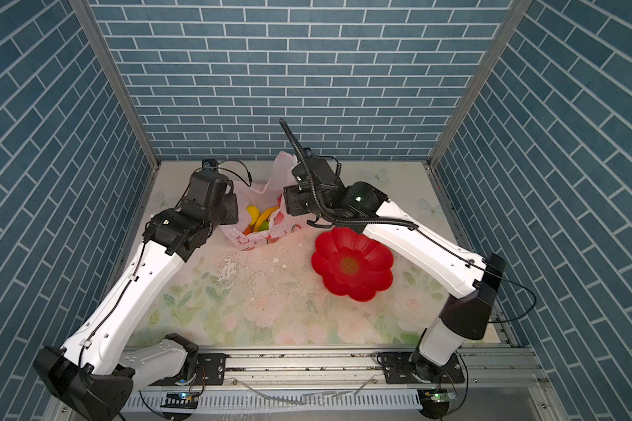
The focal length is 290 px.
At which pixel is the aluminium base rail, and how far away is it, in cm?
(358, 383), 74.2 cm
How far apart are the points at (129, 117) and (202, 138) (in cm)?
26.8
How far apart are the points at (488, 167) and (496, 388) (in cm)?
62.8
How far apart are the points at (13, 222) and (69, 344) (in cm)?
37.9
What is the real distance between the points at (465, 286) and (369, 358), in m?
0.48
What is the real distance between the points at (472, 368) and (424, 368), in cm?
22.9
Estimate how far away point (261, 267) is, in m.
0.94
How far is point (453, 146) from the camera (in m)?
1.14
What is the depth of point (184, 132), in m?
1.17
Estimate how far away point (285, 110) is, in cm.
107.8
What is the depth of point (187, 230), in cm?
47.2
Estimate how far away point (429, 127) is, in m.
1.14
